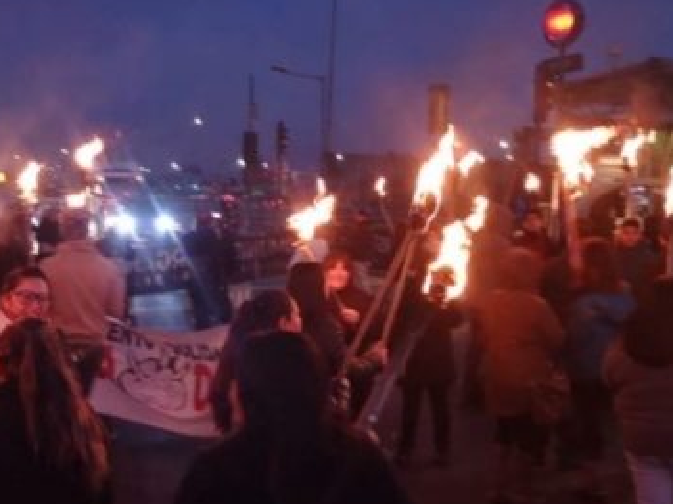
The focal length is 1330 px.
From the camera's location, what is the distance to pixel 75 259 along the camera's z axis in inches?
342

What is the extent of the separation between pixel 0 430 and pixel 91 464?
0.28 meters

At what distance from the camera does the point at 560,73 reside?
466 inches

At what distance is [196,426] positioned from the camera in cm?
980

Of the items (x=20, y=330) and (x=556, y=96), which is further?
(x=556, y=96)

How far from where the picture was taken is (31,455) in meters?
3.49

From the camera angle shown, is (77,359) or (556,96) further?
(556,96)

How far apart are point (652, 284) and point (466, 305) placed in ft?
13.7

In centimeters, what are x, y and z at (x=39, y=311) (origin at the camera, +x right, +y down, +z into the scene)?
(-121, 24, 540)

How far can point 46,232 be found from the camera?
15.0 m

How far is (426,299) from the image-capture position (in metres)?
6.93

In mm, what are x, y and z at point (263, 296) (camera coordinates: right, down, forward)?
(-311, 188, 5672)

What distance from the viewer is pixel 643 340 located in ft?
19.2

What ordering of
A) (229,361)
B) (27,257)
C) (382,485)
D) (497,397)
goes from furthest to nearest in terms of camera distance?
1. (27,257)
2. (497,397)
3. (229,361)
4. (382,485)

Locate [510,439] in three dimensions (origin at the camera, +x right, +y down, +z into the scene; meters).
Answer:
(1.07, 1.16, 8.23)

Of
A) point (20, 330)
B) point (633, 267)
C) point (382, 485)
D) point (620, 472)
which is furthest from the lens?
point (633, 267)

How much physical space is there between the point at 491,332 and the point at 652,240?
22.3 ft

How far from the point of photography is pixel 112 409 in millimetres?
9673

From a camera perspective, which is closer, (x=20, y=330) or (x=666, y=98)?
(x=20, y=330)

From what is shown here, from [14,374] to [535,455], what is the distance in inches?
210

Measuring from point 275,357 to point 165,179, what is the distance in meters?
34.1

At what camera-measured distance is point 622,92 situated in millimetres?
32079

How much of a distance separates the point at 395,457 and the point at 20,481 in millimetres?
6202
